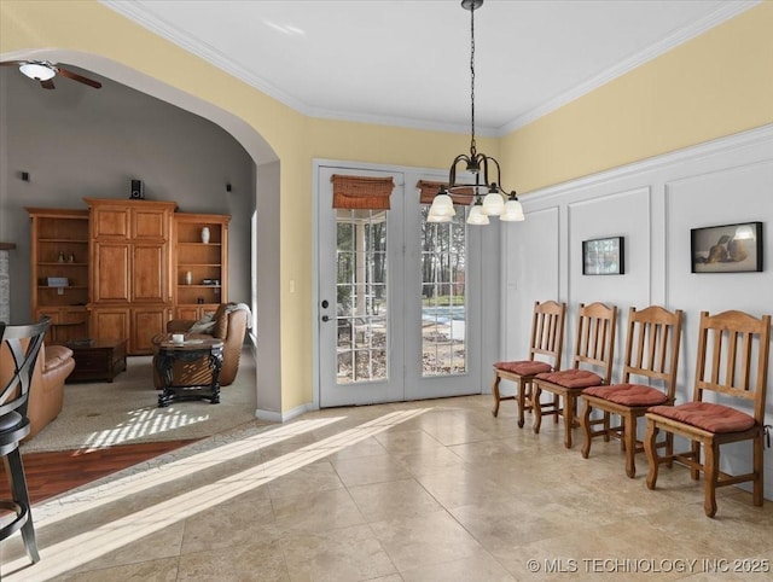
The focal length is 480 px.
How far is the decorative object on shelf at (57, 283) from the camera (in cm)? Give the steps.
Edges: (46, 282), (68, 282)
Real size ≈ 35.4 cm
Apparent size = 68 − 46 = 22 px
Distance from the camera = focal length × real size ÷ apparent size = 480 × 35.4 ÷ 22 = 772.4 cm
